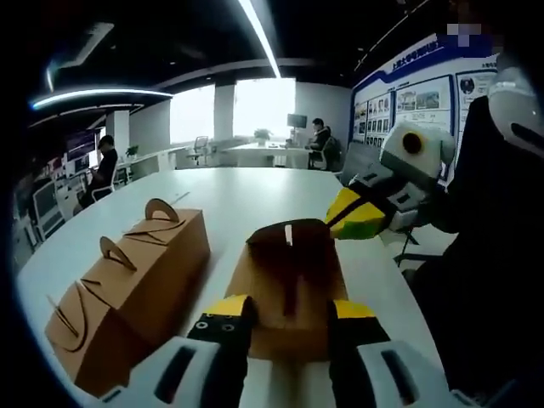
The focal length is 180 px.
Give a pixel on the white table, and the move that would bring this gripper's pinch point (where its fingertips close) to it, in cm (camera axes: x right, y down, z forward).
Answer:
(246, 200), offset (-11.3, -10.7, 39.3)

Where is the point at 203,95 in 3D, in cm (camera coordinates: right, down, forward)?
(-214.8, -321.6, 347.6)

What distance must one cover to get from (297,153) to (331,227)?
7.909 ft

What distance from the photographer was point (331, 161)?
3.138 metres

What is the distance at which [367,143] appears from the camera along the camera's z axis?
2.728m

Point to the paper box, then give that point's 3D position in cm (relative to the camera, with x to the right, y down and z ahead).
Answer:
(293, 293), at (0.6, 5.5, 12.6)

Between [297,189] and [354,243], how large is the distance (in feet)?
1.092

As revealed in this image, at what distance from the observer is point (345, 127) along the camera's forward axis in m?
3.740

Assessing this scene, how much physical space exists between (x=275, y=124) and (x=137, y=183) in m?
3.759

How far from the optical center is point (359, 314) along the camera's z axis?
86 mm

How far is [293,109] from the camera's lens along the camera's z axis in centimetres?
365.8

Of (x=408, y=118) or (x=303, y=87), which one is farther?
(x=303, y=87)

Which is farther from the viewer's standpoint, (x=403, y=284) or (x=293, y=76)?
(x=293, y=76)

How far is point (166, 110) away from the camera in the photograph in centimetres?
353.6

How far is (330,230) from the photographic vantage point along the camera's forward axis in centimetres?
13.2

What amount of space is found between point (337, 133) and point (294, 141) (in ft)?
6.081

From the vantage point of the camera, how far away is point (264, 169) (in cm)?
91.7

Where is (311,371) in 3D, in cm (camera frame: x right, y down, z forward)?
(2.5, 14.9, 12.8)
